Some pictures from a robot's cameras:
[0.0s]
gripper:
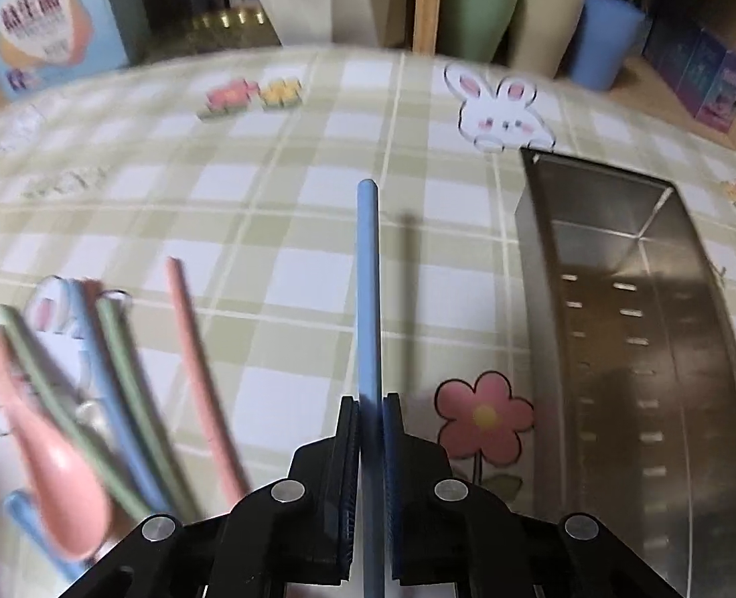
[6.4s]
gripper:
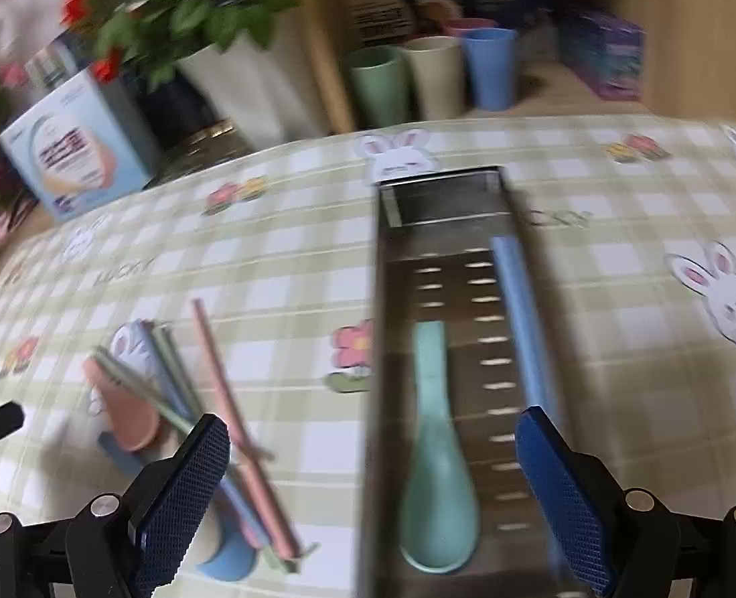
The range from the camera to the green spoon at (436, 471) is 18.8 centimeters.
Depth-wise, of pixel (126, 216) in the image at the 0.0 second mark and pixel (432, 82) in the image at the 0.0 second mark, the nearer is pixel (126, 216) in the image at the 0.0 second mark.
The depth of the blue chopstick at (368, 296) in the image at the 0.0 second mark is 13.3 centimeters.
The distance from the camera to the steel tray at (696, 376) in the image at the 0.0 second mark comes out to 14.4 centimeters.
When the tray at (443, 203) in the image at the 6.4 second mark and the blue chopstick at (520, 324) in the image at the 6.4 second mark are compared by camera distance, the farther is the tray.
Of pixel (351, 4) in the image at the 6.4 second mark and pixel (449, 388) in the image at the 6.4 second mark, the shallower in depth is pixel (449, 388) in the image at the 6.4 second mark.
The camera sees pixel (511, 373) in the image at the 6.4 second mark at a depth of 22.4 centimeters.
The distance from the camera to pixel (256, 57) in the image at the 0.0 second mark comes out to 30.8 centimeters.
